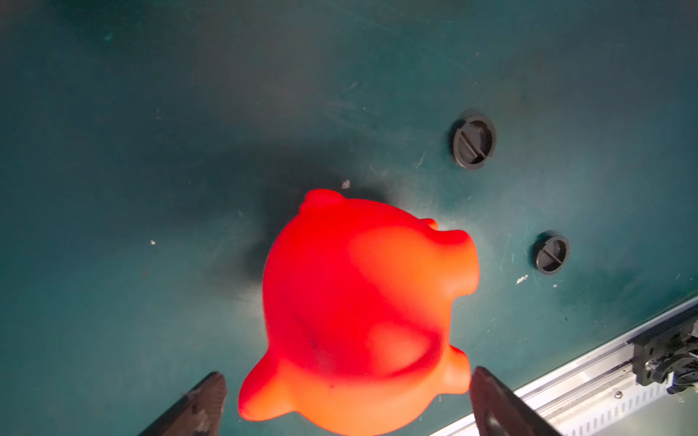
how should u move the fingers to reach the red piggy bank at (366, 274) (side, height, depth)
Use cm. Approximately 0.8 cm right, 2.8 cm up and 1.6 cm forward.
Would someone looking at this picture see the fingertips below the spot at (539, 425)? No.
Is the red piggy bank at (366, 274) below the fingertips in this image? No.
